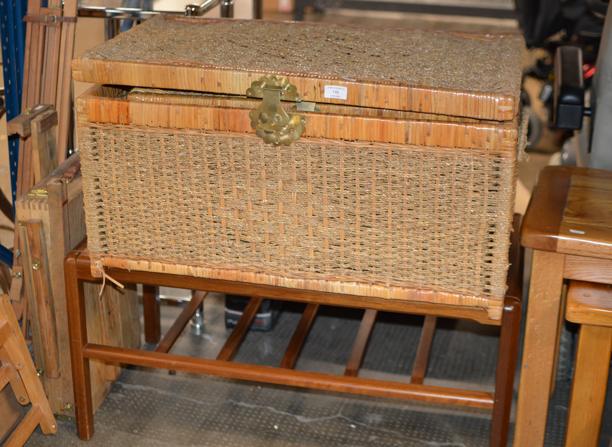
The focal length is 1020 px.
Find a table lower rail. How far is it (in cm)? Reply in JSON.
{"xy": [290, 376], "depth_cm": 197.4}
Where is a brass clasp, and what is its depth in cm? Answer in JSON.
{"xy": [274, 112], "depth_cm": 172.3}
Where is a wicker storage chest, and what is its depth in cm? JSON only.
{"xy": [311, 173], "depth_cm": 177.3}
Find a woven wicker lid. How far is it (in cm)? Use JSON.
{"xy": [317, 62], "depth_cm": 180.9}
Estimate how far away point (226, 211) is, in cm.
183.9
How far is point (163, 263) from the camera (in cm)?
190.7
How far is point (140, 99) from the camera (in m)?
1.82
